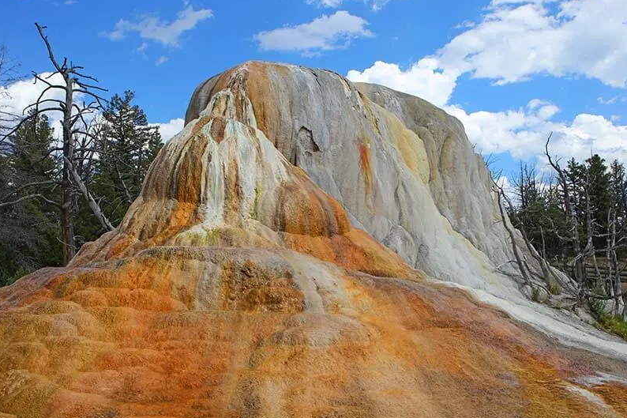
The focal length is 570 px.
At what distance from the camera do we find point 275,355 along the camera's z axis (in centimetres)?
583

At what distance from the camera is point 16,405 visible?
5.22 metres

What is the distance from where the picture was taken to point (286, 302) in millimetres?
6857

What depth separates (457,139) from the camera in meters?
19.6

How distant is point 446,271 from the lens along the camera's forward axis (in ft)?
45.0

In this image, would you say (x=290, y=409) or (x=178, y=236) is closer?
(x=290, y=409)

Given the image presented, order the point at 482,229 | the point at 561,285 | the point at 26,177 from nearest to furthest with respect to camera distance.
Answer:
the point at 561,285
the point at 482,229
the point at 26,177

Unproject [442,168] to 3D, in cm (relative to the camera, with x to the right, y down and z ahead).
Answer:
(428, -133, 1876)

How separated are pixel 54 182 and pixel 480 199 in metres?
13.2

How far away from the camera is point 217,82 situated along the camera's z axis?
1396 centimetres

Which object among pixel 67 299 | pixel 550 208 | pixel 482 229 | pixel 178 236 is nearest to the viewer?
pixel 67 299

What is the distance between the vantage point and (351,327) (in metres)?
6.28

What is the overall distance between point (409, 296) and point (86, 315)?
158 inches

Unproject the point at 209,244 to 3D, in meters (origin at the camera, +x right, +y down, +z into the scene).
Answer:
(-1.55, 0.53, 8.47)

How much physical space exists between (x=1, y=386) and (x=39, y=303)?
135 centimetres

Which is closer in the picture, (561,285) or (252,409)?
(252,409)

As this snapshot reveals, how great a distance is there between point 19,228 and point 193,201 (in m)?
15.3

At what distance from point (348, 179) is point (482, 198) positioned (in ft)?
24.9

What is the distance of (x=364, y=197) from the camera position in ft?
45.4

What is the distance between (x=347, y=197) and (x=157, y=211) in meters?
5.51

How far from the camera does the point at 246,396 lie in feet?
17.3

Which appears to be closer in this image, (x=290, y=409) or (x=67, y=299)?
(x=290, y=409)

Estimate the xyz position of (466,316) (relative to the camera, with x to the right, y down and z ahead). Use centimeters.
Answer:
(200, 140, 739)
